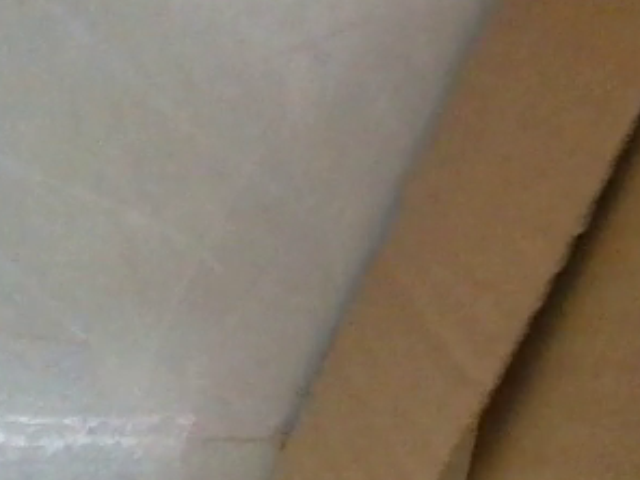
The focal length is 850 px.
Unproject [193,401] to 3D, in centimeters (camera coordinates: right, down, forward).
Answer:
(-2.5, 3.2, 17.5)

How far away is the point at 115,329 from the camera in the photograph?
0.17 m

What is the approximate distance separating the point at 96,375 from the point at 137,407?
11 millimetres

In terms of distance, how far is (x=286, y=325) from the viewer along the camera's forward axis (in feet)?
0.57

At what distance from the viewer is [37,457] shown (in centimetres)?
17.0

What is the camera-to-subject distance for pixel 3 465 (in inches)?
6.65

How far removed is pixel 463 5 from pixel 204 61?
5.0cm

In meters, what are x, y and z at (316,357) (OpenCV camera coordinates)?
(0.000, 0.025, 0.179)

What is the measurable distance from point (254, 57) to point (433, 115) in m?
0.04

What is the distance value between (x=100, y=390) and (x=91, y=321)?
0.048 ft

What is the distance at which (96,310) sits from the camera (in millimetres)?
163

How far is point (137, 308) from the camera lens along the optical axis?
165 mm

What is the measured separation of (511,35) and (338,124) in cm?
3.6

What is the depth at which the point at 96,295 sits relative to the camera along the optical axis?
0.532 feet

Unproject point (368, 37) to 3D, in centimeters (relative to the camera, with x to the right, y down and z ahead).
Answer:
(0.9, -3.7, 15.8)

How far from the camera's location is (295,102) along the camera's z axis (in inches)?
6.27

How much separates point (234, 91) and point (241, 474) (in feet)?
0.27

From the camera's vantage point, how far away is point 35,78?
0.481 feet
